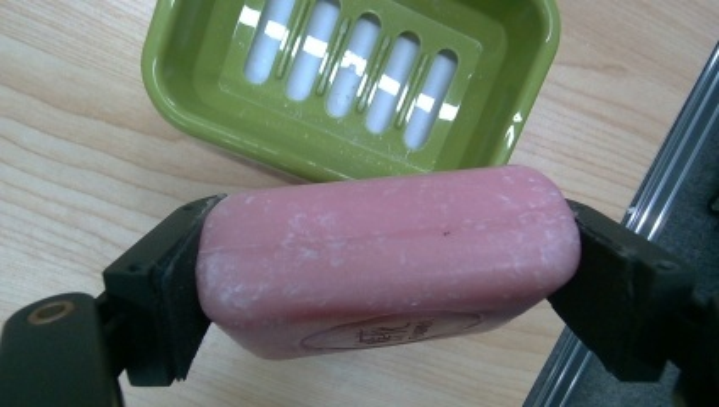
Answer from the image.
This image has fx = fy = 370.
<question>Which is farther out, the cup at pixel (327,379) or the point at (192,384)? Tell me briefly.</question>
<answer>This photo doesn't show any cup.</answer>
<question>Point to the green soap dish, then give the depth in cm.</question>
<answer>(356,77), 15.0 centimetres</answer>
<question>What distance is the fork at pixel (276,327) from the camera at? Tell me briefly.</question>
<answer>I can't find the fork in this picture.</answer>
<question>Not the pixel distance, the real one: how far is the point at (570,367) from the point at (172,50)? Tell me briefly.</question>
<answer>I'd say 120.0 centimetres.</answer>
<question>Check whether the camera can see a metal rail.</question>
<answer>yes</answer>
